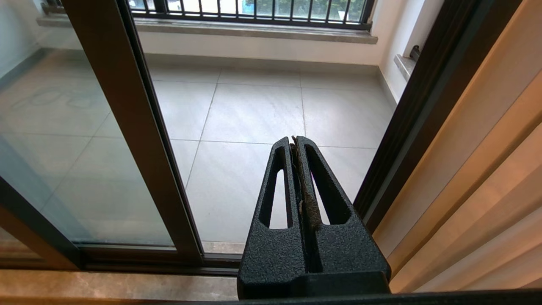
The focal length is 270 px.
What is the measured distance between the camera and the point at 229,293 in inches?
39.67

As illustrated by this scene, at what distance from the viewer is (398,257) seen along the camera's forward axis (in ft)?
2.270

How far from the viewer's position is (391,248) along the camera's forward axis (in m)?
0.717

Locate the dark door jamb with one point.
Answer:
(424,105)
